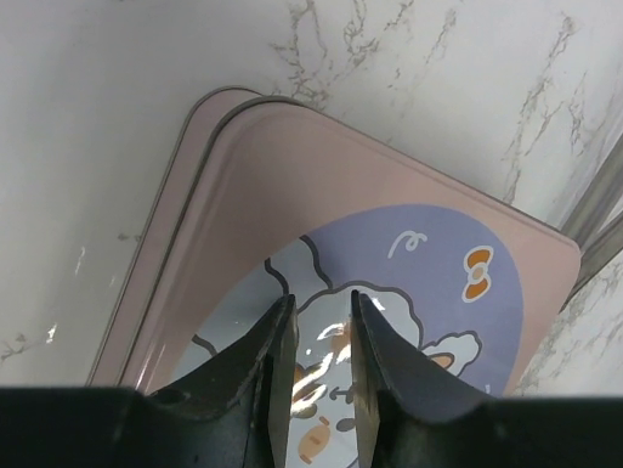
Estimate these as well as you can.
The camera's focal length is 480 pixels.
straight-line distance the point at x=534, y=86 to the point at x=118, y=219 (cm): 22
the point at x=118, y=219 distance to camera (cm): 18
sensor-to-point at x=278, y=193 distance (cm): 14
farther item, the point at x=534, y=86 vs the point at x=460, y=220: point at x=534, y=86
